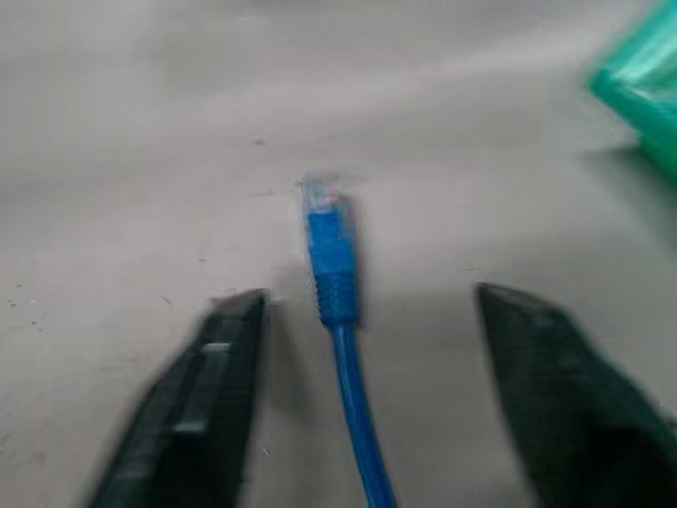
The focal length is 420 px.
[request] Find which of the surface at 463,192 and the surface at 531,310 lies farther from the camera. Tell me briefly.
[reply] The surface at 463,192 is the farther one.
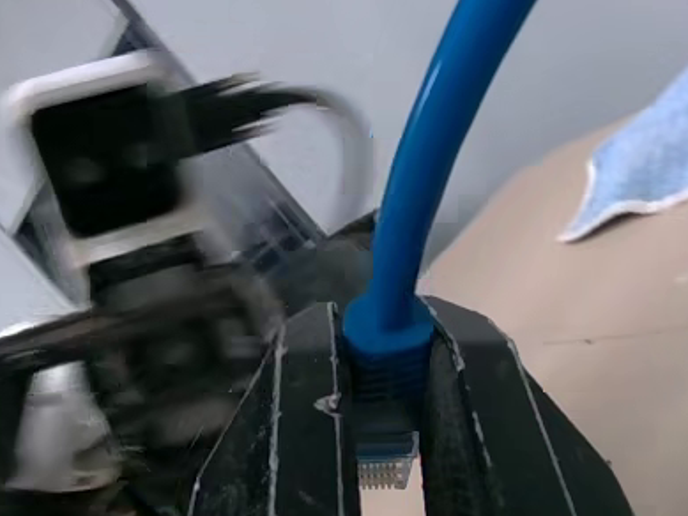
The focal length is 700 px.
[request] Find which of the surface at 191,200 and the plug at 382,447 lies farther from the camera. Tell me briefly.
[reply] The surface at 191,200 is the farther one.
